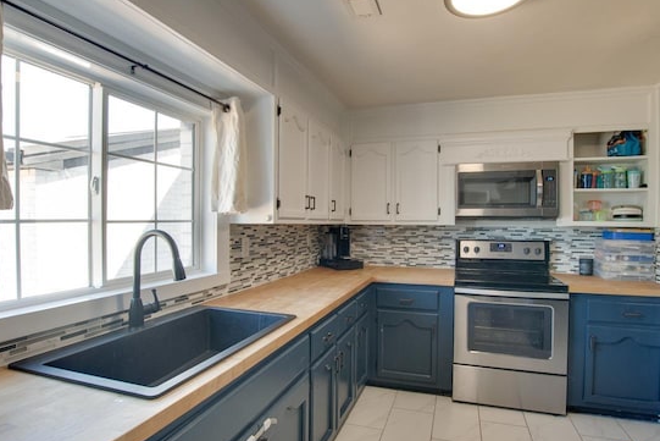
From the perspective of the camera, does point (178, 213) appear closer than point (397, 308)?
Yes

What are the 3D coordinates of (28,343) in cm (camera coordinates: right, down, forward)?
(-90, 37, 110)

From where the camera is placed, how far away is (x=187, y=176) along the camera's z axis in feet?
6.28

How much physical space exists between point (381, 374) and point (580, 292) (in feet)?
4.78

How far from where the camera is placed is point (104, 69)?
134cm

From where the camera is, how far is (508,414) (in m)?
2.34

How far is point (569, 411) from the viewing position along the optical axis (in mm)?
2365

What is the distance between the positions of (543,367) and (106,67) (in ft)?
9.38

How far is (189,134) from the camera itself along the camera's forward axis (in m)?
1.92

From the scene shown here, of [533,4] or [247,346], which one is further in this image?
[533,4]

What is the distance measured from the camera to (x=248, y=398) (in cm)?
113

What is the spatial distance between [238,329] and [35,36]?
127cm

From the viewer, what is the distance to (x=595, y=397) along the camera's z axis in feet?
7.53

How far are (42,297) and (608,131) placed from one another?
3528 millimetres

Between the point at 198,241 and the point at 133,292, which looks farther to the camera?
the point at 198,241

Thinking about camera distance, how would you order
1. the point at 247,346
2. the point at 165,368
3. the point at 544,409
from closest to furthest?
the point at 247,346 < the point at 165,368 < the point at 544,409

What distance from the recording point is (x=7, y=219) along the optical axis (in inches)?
45.8

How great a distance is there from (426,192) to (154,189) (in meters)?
2.07

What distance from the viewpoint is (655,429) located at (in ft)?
7.08

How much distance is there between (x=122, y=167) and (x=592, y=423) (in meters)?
3.01

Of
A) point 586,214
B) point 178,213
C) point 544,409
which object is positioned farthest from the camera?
point 586,214

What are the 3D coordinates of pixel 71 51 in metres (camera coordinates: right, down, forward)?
(-0.84, -0.55, 1.21)

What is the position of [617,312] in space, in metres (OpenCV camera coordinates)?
(1.84, 0.59, 2.27)
